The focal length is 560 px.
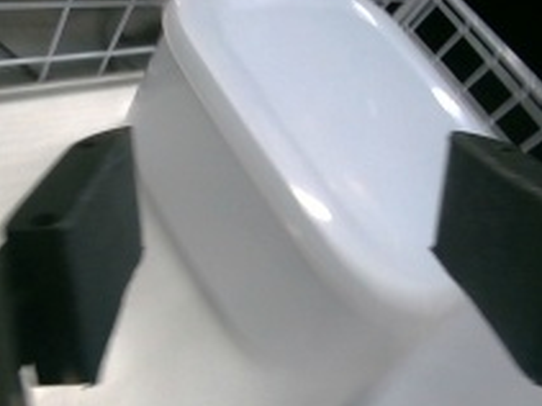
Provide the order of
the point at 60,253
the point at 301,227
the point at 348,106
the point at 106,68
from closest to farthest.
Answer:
1. the point at 60,253
2. the point at 301,227
3. the point at 348,106
4. the point at 106,68

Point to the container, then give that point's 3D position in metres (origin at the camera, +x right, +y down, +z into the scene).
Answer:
(288,147), at (0.010, -0.033, 0.329)

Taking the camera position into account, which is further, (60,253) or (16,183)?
(16,183)

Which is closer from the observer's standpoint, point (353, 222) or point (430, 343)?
point (353, 222)

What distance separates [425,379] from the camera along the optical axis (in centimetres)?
50.6

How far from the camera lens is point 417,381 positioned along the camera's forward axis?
499mm

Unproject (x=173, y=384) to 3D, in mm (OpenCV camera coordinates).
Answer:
(-63, 117, 362)

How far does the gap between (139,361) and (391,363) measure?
0.773ft

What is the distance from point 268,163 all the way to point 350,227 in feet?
0.194

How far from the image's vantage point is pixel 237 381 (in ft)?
1.274

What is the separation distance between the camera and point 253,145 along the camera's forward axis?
324 millimetres

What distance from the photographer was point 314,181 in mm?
325

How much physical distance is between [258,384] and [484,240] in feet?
1.067

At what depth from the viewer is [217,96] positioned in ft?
1.094

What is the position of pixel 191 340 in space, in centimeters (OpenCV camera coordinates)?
(-5.5, 9.4, 38.5)

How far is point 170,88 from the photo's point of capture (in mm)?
371

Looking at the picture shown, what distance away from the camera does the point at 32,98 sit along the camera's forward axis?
0.441m

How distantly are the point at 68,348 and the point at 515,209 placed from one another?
0.070 meters
